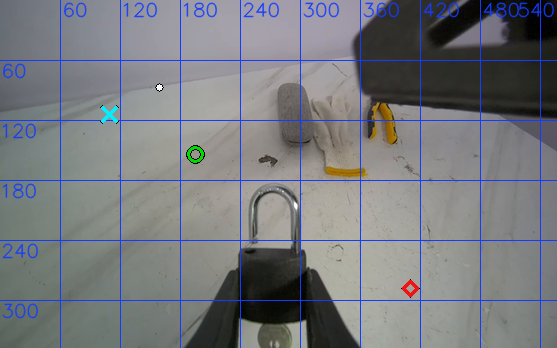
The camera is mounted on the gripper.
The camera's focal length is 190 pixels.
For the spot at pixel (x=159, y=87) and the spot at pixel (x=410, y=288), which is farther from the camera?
the spot at pixel (x=159, y=87)
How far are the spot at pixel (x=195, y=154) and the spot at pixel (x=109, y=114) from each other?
202 mm
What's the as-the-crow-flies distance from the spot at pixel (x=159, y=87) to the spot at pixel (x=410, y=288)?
560 mm
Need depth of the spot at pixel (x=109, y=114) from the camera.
376 mm
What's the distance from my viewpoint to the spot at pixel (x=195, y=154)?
334 mm
